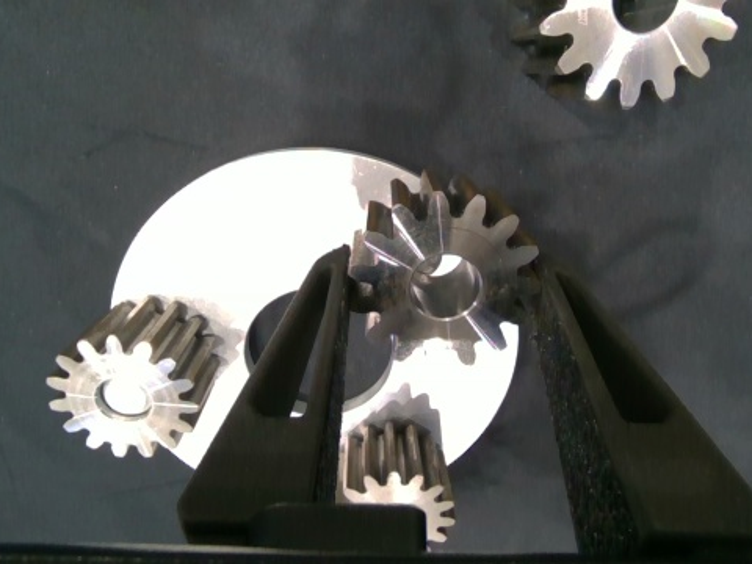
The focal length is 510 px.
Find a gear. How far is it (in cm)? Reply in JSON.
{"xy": [430, 295], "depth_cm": 11.4}
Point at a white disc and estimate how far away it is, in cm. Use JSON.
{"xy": [227, 248], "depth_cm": 16.0}
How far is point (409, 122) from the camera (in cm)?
15.5
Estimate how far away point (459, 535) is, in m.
0.222
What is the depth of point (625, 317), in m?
0.186
